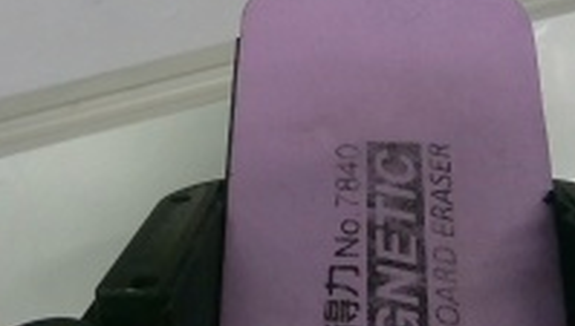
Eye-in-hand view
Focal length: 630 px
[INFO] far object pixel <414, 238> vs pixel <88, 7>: pixel <88, 7>
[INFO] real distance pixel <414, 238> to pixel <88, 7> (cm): 15
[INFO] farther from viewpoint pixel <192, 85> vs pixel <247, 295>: pixel <192, 85>
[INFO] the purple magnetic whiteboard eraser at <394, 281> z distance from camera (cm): 8
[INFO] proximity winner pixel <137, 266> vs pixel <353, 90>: pixel <137, 266>
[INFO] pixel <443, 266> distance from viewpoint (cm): 8
